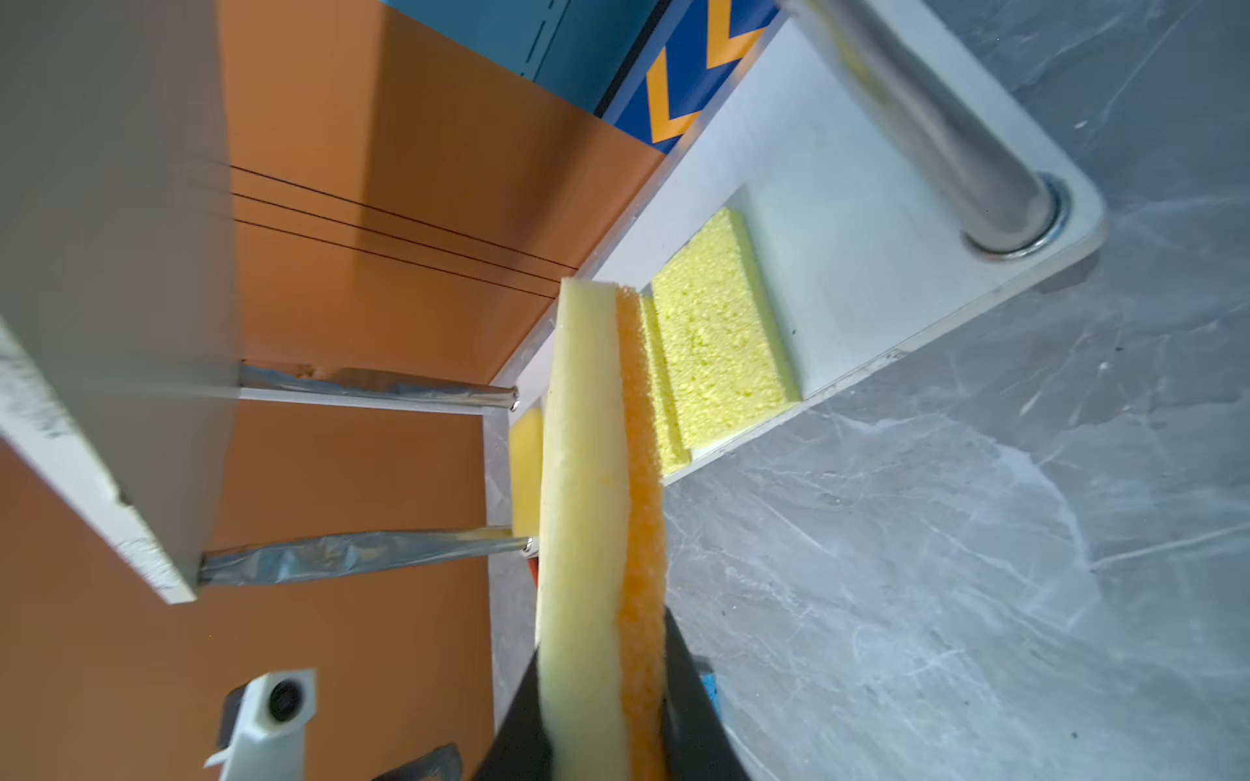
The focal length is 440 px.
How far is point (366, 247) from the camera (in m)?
0.540
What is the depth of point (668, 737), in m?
0.063
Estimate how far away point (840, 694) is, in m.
0.259
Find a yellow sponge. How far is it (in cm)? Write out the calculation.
Pixel: (731, 378)
Edges: (686, 245), (744, 429)
Span in the image = √((744 - 686)² + (429 - 245)²) = 193 px
Physical span ≈ 11.9 cm
Depth = focal length × physical span / span in the image = 440 × 11.9 / 193 = 27.1 cm
